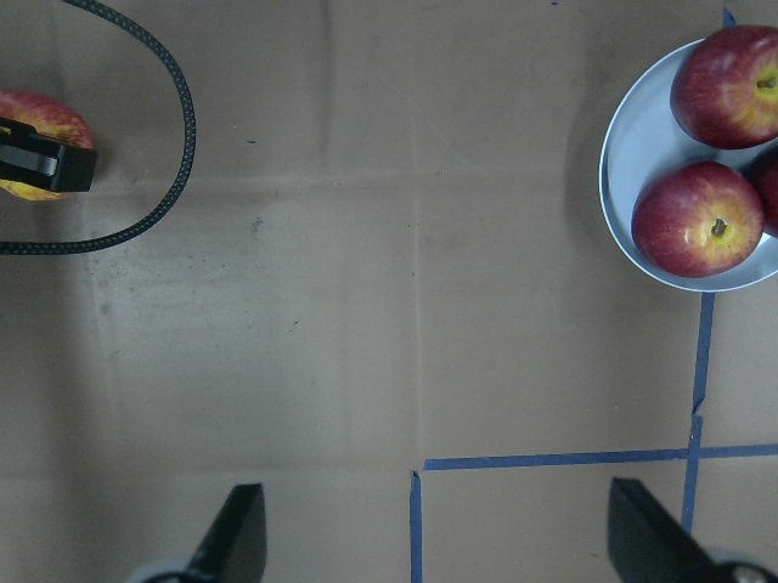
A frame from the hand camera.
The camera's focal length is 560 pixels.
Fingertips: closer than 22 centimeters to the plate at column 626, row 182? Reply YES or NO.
NO
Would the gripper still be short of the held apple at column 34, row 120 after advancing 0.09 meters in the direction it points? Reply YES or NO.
YES
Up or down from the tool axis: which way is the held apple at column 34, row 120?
Go up.
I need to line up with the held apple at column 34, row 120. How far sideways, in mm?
My estimate is 243 millimeters to the left.
